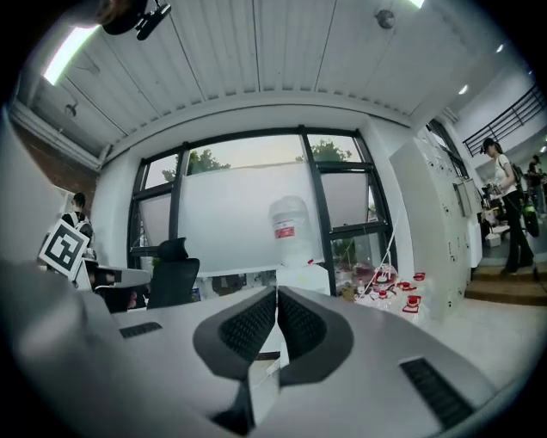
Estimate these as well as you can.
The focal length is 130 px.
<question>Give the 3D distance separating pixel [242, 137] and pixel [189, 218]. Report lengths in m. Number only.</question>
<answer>1.279</answer>
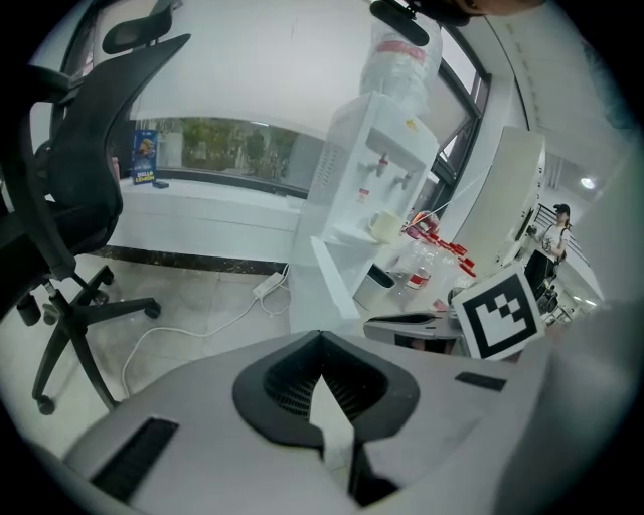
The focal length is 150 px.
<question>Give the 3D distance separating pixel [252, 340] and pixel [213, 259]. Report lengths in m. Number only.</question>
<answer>0.447</answer>
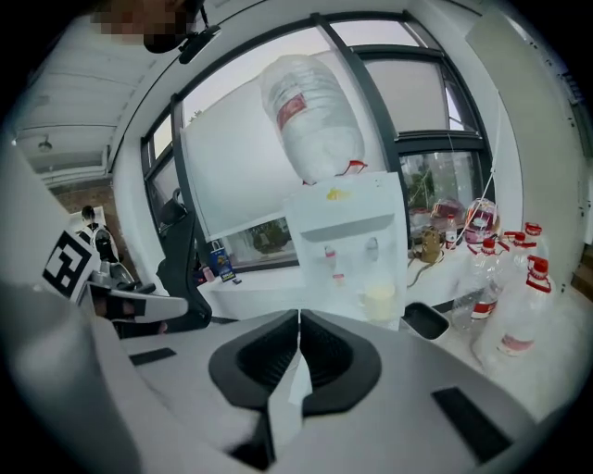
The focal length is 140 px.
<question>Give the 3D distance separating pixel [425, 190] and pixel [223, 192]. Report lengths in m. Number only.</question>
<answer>1.678</answer>
